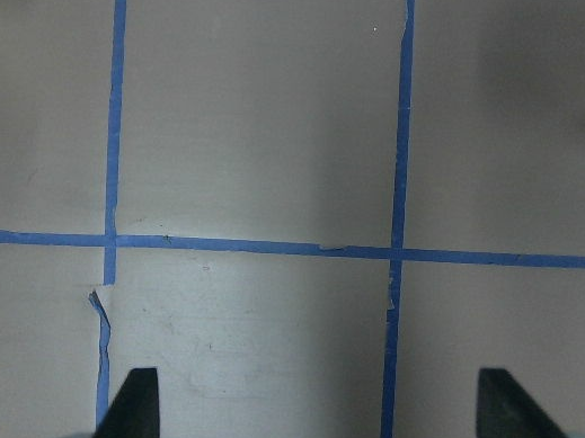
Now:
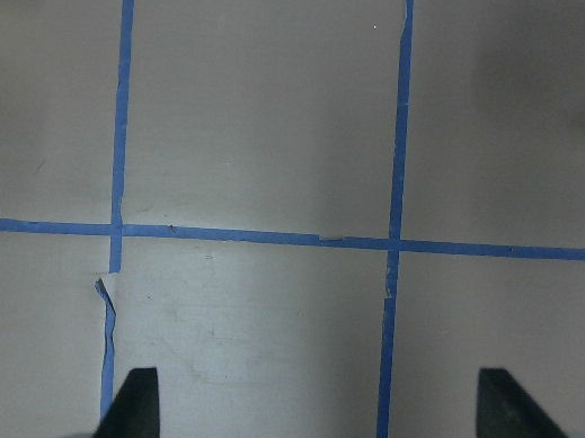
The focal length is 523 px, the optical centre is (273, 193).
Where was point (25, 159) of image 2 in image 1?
[16, 168]
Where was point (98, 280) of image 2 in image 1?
[92, 293]
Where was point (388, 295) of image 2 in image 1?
[391, 306]
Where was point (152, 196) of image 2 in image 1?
[147, 205]
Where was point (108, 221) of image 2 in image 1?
[102, 231]
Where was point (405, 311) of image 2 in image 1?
[408, 322]
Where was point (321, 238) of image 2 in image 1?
[321, 247]
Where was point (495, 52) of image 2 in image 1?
[499, 54]
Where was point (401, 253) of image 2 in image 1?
[404, 263]
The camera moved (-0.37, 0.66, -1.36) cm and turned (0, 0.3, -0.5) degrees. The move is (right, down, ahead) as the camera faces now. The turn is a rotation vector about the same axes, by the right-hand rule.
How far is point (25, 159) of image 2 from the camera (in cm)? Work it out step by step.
Same point in image 1: (16, 168)
Lens distortion: small
Corrected for the turn = (16, 168) rotated by (0, -0.3, 0.5) degrees = (13, 166)
Disparity in x = 13 − 25 = -12 px
Pixels from centre = 13 − 273 = -260 px
Depth = (focal length × move right − pixels from centre × move ahead) / disparity = (523 × (-0.37) − (-260) × (-1.36)) / (-12) = (-193.51 − 353.6) / (-12) = -547.11 / (-12) = 45.6 cm
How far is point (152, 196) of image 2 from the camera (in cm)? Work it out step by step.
Same point in image 1: (147, 205)
Lens distortion: small
Corrected for the turn = (147, 205) rotated by (0, -0.3, 0.5) degrees = (144, 204)
Disparity in x = 144 − 152 = -8 px, too small to triangulate
Estimated depth ≈ 45.3 cm
